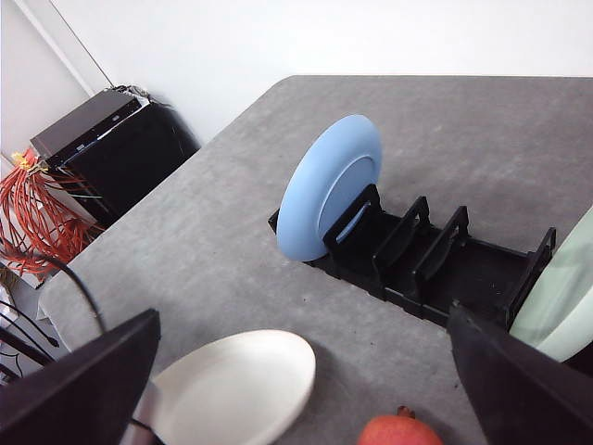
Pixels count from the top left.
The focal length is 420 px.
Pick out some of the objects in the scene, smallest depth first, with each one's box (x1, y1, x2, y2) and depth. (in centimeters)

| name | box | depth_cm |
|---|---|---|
| white oval plate | [510, 208, 593, 362] | 38.8 |
| blue plate | [277, 115, 382, 261] | 46.8 |
| white oval plate | [152, 330, 315, 445] | 46.9 |
| black dish rack | [306, 184, 556, 330] | 51.8 |
| black computer case | [32, 90, 199, 228] | 169.3 |

